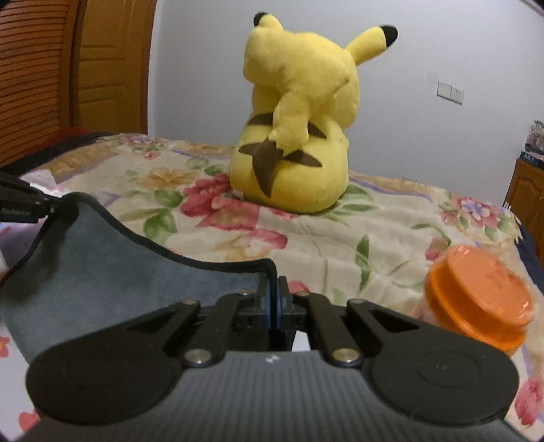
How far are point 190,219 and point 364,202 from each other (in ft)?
1.22

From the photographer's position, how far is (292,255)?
357mm

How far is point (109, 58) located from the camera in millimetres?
1075

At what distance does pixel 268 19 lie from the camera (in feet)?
1.54

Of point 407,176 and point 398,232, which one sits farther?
point 407,176

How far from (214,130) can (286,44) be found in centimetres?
131.8

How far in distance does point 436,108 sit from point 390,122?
0.30 m

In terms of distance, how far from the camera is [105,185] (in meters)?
0.49

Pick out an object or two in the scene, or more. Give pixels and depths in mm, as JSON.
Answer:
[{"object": "orange-lidded jar", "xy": [476, 295], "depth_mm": 90}]

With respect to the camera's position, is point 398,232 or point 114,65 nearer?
point 398,232

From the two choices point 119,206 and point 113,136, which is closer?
point 119,206

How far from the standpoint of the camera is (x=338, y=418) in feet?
0.12

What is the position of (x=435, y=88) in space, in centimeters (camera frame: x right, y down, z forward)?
(88.7, -73.7, 102.2)

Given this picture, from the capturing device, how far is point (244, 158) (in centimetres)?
44.6

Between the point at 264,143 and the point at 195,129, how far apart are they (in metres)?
1.39

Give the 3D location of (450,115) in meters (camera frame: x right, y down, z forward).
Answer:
(0.992, -0.599, 1.058)

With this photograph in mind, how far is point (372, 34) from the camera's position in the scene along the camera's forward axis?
1.328 ft

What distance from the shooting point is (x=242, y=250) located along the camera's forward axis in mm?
355
